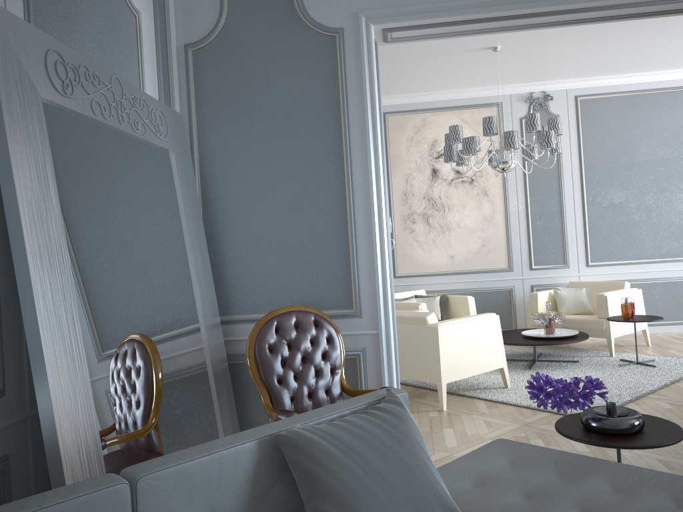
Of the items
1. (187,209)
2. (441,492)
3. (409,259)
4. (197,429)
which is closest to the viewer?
(441,492)

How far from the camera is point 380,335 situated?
291 centimetres

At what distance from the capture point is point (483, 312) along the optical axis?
6436mm

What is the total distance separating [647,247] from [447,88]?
2.71 meters

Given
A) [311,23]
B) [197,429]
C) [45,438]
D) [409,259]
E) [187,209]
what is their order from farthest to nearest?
[409,259], [311,23], [187,209], [197,429], [45,438]

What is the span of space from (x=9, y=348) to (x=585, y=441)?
5.87 feet

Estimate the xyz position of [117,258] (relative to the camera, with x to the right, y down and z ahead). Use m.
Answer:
(-0.77, 0.04, 2.03)

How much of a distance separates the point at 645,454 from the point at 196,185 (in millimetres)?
2574

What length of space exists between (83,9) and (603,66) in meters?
5.22

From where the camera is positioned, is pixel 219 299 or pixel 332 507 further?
pixel 219 299

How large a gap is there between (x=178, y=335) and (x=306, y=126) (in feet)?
3.98

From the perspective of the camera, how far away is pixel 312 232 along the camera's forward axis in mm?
2957

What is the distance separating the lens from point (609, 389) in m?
4.05

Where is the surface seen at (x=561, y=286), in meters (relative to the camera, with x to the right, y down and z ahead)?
(2.36, 0.44, 6.34)

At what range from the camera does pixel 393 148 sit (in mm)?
6547

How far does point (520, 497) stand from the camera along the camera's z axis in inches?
64.4

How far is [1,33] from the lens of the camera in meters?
1.58

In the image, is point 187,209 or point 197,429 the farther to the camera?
point 187,209

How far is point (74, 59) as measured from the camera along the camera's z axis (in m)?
1.95

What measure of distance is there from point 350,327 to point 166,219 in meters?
1.03

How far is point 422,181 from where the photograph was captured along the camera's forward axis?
21.4 ft

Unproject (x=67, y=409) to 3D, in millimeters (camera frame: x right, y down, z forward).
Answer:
(-727, 436, 1570)
